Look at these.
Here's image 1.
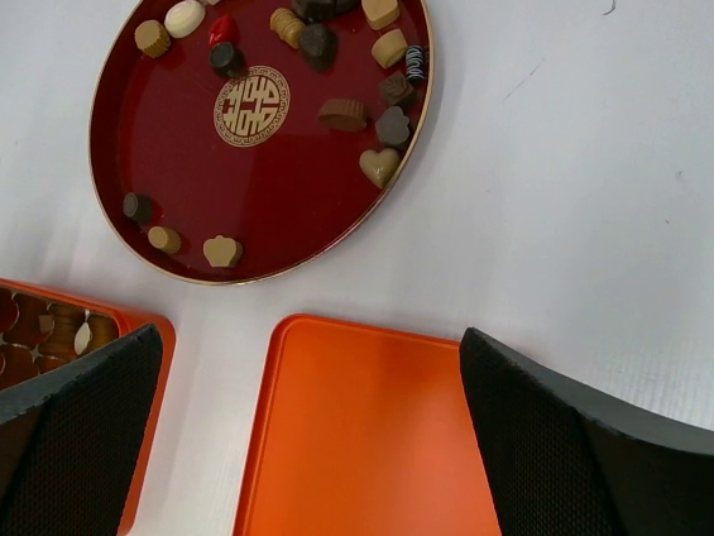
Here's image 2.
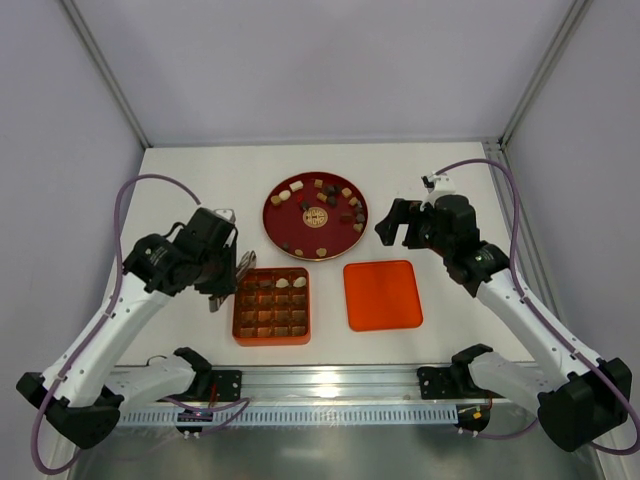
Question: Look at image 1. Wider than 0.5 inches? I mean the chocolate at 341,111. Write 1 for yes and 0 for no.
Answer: 1

